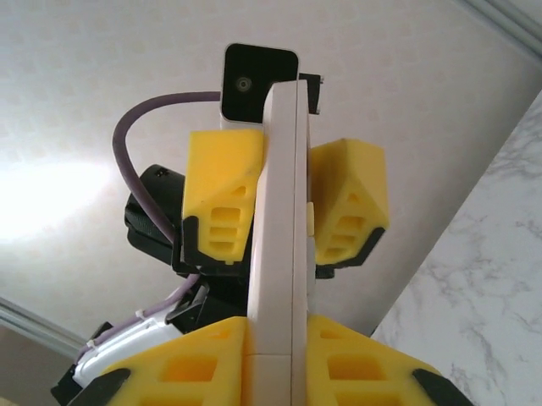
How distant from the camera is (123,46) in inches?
24.09

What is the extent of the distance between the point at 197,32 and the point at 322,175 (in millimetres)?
592

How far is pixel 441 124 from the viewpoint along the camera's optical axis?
66.9 cm

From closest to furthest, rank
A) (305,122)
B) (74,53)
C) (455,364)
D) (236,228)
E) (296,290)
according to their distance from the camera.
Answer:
1. (296,290)
2. (305,122)
3. (236,228)
4. (455,364)
5. (74,53)

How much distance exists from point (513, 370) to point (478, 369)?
4.5 cm

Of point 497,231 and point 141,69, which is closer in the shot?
point 497,231

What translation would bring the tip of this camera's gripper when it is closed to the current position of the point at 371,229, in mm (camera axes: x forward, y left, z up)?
(29, -36, 27)

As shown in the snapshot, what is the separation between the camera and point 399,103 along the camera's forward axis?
657mm

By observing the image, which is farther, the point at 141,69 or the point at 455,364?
the point at 141,69

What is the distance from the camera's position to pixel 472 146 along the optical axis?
67.9 centimetres

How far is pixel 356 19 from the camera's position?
24.57 inches

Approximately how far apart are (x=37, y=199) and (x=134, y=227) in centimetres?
54.6

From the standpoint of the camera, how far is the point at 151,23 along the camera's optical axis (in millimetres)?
607

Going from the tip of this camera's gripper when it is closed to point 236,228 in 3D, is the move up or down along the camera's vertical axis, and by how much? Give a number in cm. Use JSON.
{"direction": "up", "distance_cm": 2.8}

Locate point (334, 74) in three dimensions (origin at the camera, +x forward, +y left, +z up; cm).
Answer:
(64.0, -12.3, 25.4)

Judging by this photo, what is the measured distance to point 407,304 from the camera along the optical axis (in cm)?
62.3

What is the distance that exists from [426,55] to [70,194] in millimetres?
753

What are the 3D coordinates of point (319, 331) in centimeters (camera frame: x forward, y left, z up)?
(7.9, -1.2, -3.0)

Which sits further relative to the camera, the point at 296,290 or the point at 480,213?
the point at 480,213

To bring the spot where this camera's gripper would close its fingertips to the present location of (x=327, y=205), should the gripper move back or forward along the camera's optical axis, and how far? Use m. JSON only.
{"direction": "forward", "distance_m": 0.030}

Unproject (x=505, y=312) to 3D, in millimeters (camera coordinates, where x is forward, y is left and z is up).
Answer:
(434, -308, -141)

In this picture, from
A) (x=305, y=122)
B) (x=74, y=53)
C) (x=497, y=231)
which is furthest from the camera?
(x=74, y=53)

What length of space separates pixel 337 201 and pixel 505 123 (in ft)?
2.436

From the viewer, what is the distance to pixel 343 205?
0.369 ft

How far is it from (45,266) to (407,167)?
78.2 cm

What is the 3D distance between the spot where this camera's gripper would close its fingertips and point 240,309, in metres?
0.177

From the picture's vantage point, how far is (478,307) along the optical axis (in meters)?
0.475
